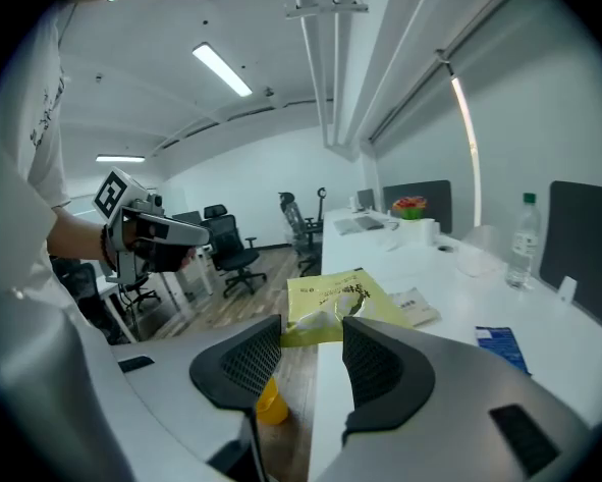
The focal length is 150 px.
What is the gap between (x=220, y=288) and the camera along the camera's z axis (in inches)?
85.27

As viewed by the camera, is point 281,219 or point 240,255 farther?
point 281,219

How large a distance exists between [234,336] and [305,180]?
10.869 feet

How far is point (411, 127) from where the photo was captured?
3.168ft

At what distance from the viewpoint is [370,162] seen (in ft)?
6.853

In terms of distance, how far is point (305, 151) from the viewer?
9.726 ft

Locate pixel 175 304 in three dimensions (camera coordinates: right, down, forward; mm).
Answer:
(-1859, 915, 1856)

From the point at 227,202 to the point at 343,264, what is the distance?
3.738 m

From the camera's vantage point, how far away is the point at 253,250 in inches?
85.53

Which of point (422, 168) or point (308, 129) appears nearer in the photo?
point (422, 168)

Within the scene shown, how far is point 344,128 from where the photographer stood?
218.4cm

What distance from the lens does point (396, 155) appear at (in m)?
1.375

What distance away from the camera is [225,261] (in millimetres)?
1880

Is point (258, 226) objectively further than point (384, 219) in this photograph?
Yes

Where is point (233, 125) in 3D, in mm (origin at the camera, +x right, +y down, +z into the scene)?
(-1630, -2731, 3067)

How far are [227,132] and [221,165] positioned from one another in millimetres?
812

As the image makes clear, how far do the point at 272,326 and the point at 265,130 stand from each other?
12.796ft

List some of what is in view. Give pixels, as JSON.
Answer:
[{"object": "small yellow container", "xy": [270, 406]}]
